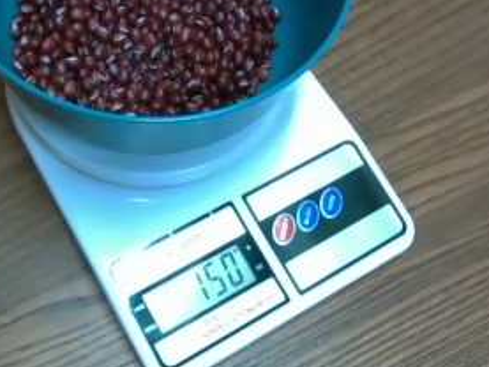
est. distance the white scale at (230, 228) to the display at (221, 272) (mm):
22
physical length of the display at (221, 272) (mm):
50
breadth of the display at (221, 272) (mm):
21
